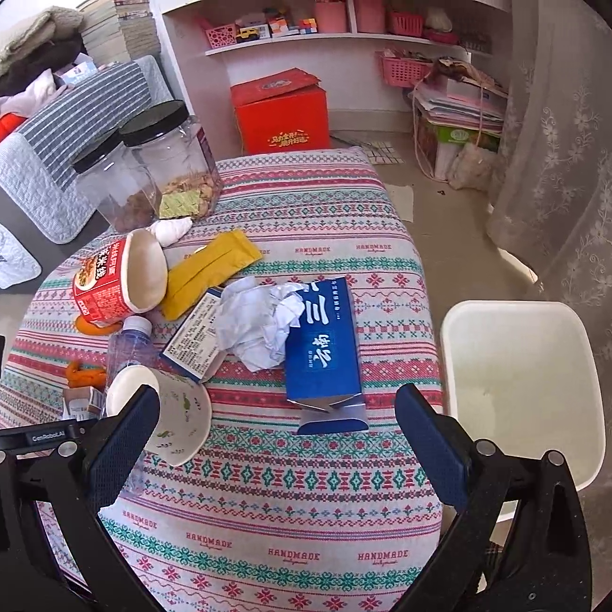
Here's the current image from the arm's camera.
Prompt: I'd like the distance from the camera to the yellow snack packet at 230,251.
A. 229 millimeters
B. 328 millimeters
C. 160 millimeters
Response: B. 328 millimeters

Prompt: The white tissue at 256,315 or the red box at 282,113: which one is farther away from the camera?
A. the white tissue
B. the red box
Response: B. the red box

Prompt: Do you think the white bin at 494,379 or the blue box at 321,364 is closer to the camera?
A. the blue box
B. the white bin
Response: A. the blue box

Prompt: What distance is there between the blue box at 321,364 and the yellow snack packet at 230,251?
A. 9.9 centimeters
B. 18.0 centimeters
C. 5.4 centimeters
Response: B. 18.0 centimeters

